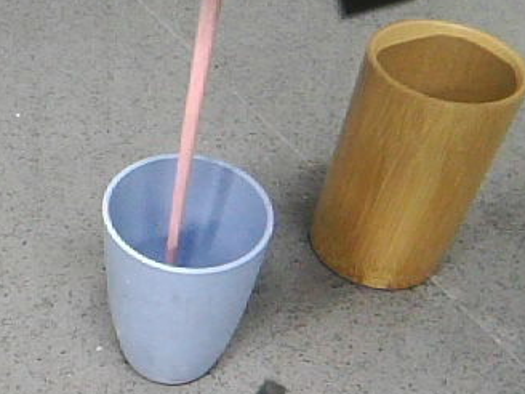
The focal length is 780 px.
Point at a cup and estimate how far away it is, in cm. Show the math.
Pixel: (176, 311)
Edge pixels: (106, 269), (258, 269)
Apparent size = 258 - 106 = 152 px
True size ~ 6.9 cm
Depth = focal length * true size / apparent size = 780 * 6.9 / 152 = 35.4 cm
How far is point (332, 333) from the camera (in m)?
0.451
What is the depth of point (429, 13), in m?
0.693
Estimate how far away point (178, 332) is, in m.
0.370
